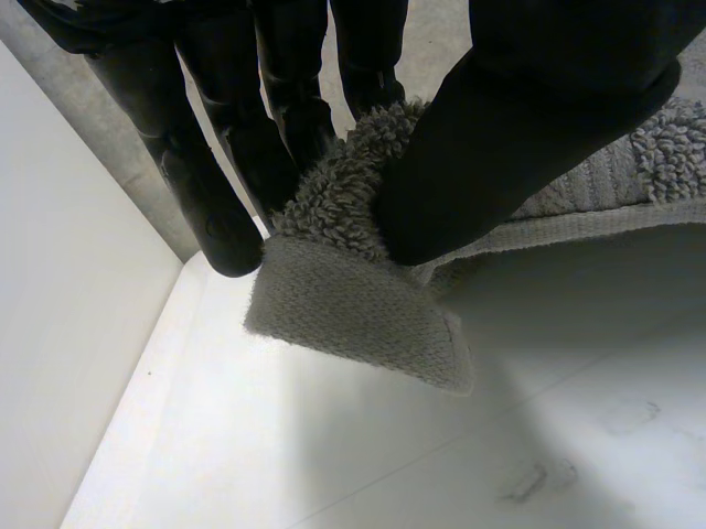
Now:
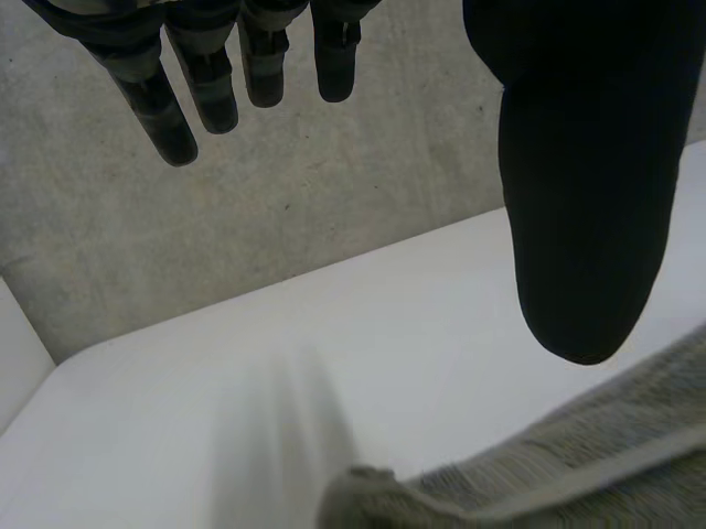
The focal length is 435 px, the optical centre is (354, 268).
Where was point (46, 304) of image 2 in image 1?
[163, 214]
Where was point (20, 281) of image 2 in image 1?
[139, 196]
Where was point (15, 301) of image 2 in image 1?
[140, 213]
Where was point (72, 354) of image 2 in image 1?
[193, 254]
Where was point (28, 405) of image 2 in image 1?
[174, 287]
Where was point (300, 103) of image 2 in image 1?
out of view
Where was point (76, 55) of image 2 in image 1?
out of view
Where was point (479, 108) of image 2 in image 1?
out of view
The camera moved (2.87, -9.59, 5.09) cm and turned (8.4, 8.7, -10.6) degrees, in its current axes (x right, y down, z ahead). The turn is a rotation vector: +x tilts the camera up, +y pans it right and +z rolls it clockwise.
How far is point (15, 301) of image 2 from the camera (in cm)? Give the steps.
In image 1: (140, 213)
Lens distortion: small
Corrected for the turn = (140, 213) rotated by (-8.4, -8.7, 10.6) degrees = (64, 227)
Parallax in y = 227 - 301 = -74 px
Pixels from centre = 227 - 268 = -41 px
Depth = (focal length * move down - pixels from centre * move ahead) / parallax = (435 * (-9.59) - (-41) * 5.09) / (-74) = (-4171.65 - (-208.69)) / (-74) = -3962.96 / (-74) = 53.6 cm
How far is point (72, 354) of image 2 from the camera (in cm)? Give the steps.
In image 1: (193, 254)
Lens distortion: small
Corrected for the turn = (193, 254) rotated by (-8.4, -8.7, 10.6) degrees = (113, 281)
Parallax in y = 281 - 354 = -73 px
Pixels from centre = 281 - 268 = 13 px
Depth = (focal length * move down - pixels from centre * move ahead) / parallax = (435 * (-9.59) - 13 * 5.09) / (-73) = (-4171.65 - 66.17) / (-73) = -4237.82 / (-73) = 58.1 cm
